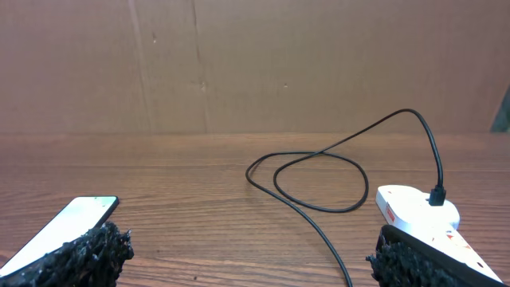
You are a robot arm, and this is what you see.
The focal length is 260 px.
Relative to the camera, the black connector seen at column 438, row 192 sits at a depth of 11.6 inches.
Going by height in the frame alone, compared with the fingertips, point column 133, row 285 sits lower.
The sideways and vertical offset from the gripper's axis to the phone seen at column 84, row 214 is 9.8 inches to the left and 7.1 inches down.
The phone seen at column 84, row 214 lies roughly 15.0 inches from the fingertips.
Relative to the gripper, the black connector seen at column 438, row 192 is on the right.
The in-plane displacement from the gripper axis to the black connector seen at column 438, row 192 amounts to 8.4 inches to the right and 4.1 inches down.
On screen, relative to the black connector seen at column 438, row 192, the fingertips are lower.
